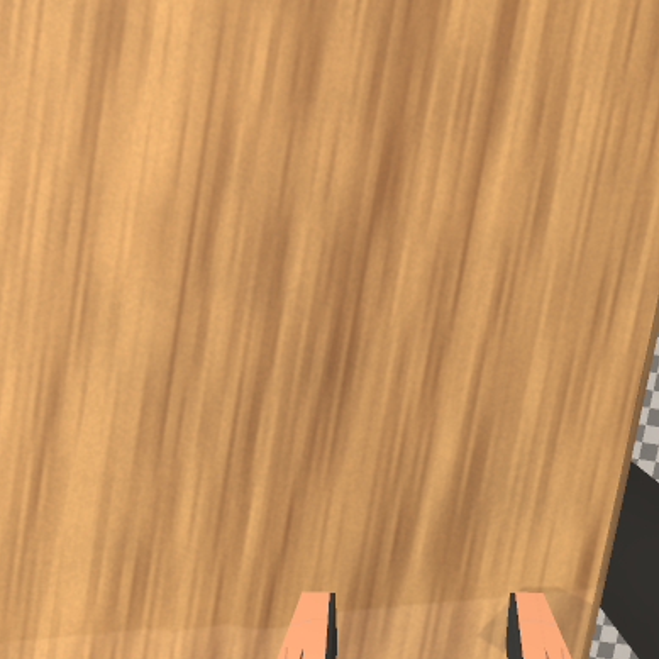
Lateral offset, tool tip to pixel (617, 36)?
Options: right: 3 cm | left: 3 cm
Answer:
right: 3 cm
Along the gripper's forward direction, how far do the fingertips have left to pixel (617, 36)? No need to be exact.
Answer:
6 cm
